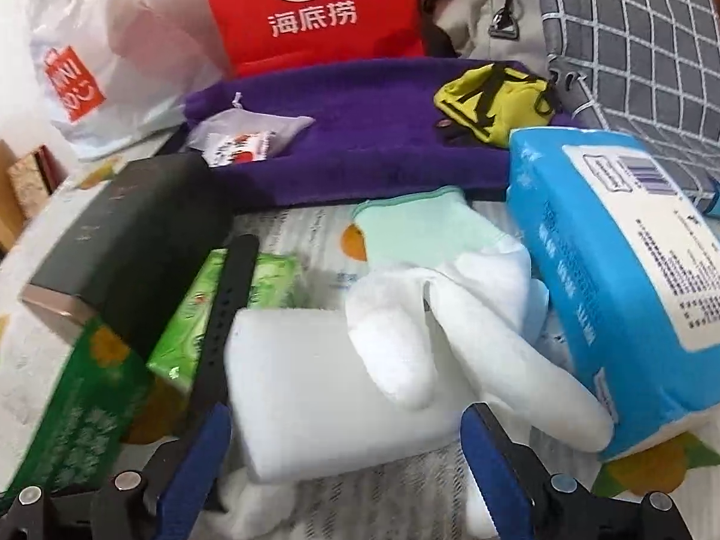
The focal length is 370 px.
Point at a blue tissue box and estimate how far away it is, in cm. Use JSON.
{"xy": [662, 266], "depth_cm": 9.8}
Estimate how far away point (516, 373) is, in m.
0.110
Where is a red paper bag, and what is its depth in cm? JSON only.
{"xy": [339, 12], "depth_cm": 29.2}
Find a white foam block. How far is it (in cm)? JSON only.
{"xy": [309, 412], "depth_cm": 11.3}
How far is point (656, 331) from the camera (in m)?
0.087
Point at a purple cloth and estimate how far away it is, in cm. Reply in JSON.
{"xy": [369, 93], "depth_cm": 32.9}
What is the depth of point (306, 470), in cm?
11.0
